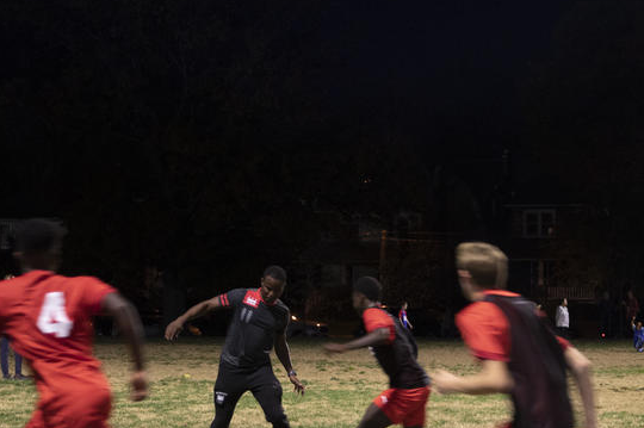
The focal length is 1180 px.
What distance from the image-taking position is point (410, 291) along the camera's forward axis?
2411 inches

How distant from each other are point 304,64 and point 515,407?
1677 inches

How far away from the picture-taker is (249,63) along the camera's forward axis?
1807 inches

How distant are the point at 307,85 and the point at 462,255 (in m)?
42.1

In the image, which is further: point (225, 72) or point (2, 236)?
point (2, 236)

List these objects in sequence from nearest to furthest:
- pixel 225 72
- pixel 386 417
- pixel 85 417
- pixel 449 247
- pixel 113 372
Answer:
pixel 85 417
pixel 386 417
pixel 113 372
pixel 225 72
pixel 449 247

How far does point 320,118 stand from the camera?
47.6 metres

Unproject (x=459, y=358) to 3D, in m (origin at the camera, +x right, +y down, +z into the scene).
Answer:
(3.84, 4.02, 32.75)

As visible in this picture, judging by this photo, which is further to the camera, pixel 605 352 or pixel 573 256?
pixel 573 256

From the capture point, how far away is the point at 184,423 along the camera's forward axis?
14.6 metres

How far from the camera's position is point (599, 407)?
17.6m

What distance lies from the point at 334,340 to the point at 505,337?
137ft

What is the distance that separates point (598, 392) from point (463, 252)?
15.4 meters

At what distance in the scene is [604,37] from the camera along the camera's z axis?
190 feet

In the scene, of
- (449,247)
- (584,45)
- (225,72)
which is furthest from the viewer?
(449,247)

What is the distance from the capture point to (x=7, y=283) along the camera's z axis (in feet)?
19.8

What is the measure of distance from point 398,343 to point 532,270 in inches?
2718

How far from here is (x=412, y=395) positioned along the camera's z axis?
9.57 m

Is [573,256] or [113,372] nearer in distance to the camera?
[113,372]

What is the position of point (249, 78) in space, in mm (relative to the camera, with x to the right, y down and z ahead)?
(-2770, -5218, 46043)

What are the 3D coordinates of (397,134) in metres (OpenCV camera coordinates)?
(3.14, -3.29, 49.20)

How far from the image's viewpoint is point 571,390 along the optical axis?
59.5 feet

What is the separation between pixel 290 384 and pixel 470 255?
15.2 metres
